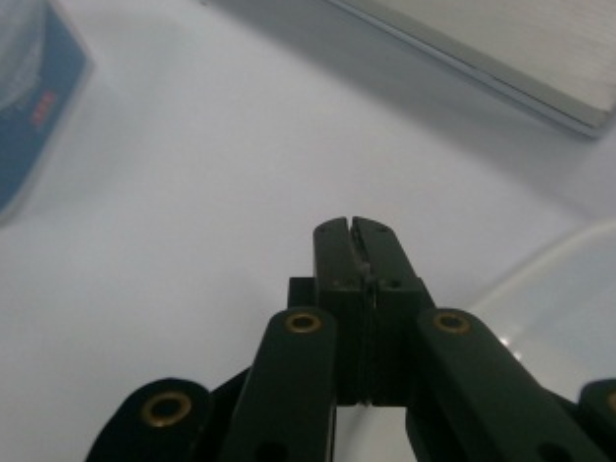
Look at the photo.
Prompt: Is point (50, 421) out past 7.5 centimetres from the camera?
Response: yes

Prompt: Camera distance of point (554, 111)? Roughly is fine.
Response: That's 19 centimetres.

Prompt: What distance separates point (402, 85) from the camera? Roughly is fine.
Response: About 21 centimetres.

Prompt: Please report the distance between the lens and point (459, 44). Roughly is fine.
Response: Roughly 20 centimetres.

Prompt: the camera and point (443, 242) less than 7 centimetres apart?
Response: no

